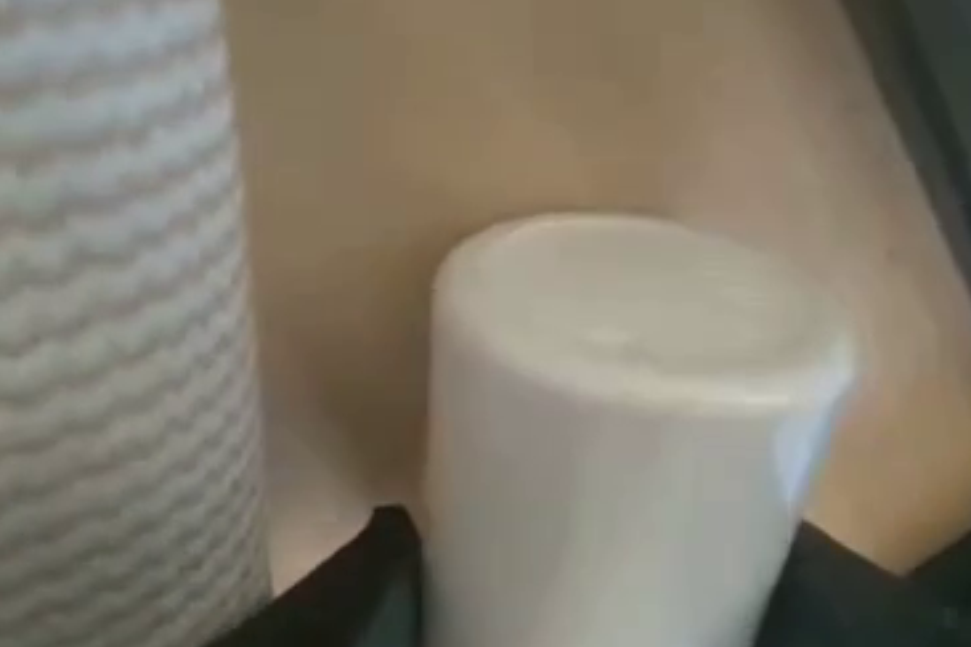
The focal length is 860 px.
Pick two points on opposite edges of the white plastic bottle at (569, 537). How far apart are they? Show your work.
Physical size ≈ 3.6 cm
Edge pixels: (425, 531), (788, 548)
Size in pixels = √((788 - 425)² + (548 - 531)²) = 363 px
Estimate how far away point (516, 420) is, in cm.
7.3
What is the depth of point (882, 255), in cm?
10.6
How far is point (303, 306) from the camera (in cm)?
9.3
